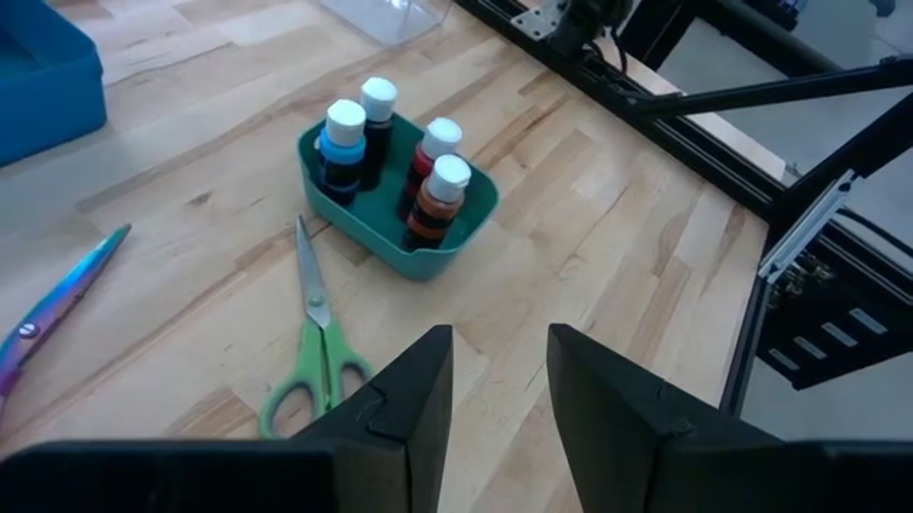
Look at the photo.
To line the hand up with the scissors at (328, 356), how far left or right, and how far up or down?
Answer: Left 4.0 inches, down 4.6 inches
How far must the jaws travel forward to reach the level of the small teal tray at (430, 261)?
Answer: 9.3 inches
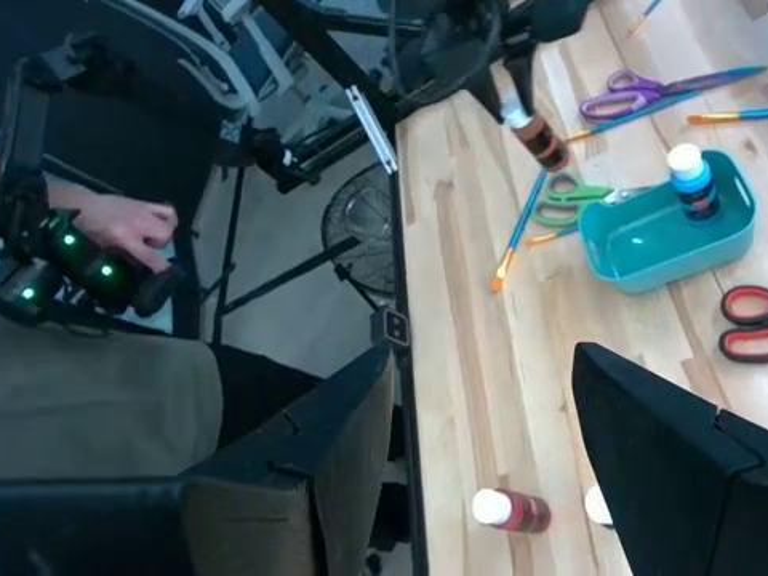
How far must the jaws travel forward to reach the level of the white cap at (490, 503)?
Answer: 9.6 inches
